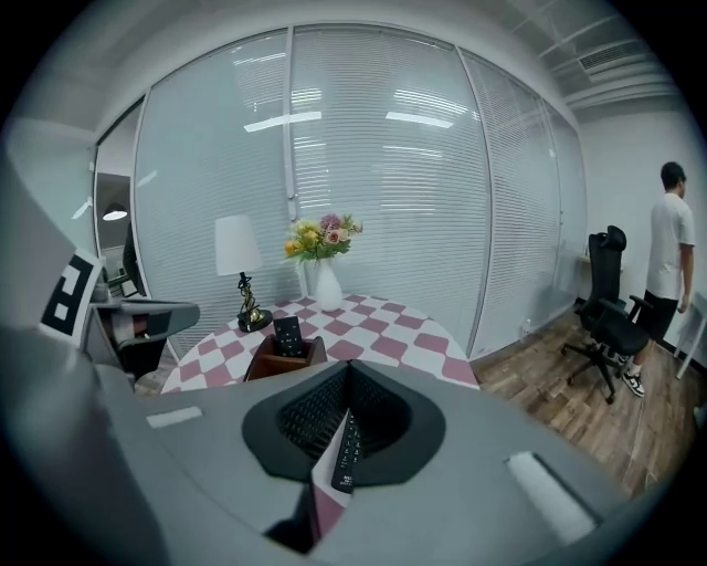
What's the straight distance from the surface at (341,236) over to the container located at (266,359)? Reply in plain English. -> The distance is about 372 mm.
Depth of the container located at (266,359) from the viewer? Reply in plain English. -> The container located at (266,359) sits about 239 mm away.
Which has the larger depth value, the surface at (452,190) or the surface at (497,359)? Reply in plain English. -> That would be the surface at (497,359).
Is the separation between the surface at (341,236) and the camera under 400 mm? True or false? -> False.
